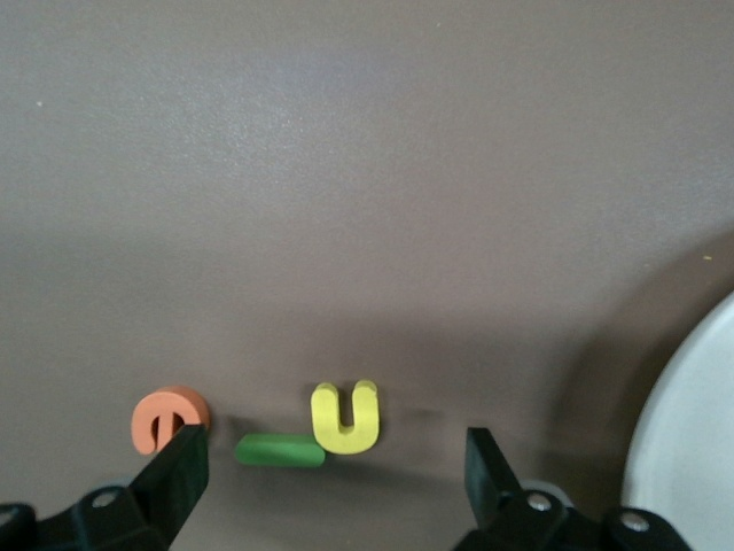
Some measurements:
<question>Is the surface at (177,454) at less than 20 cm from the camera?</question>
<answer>yes</answer>
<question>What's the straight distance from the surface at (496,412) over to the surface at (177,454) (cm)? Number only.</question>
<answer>10.7</answer>
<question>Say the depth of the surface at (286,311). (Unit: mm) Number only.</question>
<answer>161</answer>
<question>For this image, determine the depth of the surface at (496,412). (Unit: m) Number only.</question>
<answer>0.161</answer>
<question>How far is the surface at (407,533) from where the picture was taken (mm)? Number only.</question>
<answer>165</answer>
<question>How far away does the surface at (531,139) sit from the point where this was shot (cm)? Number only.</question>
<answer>15.4</answer>
